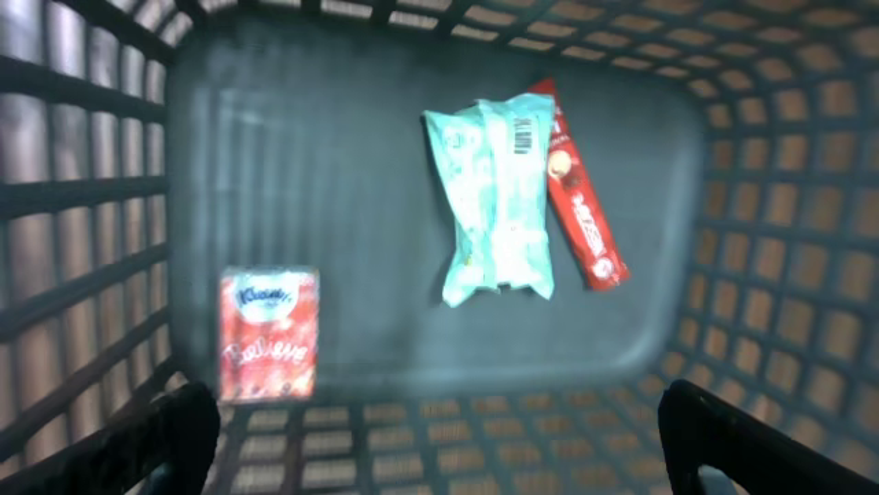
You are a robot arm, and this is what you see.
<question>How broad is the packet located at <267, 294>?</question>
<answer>0.05 metres.</answer>
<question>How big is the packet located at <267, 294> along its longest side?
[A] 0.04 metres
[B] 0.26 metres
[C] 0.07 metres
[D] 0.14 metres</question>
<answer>C</answer>
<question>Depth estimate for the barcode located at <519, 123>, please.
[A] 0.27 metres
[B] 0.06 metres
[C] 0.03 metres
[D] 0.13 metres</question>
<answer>A</answer>
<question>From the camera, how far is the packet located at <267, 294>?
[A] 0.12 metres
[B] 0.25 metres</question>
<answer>B</answer>
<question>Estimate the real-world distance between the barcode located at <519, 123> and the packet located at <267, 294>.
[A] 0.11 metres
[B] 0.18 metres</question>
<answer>B</answer>
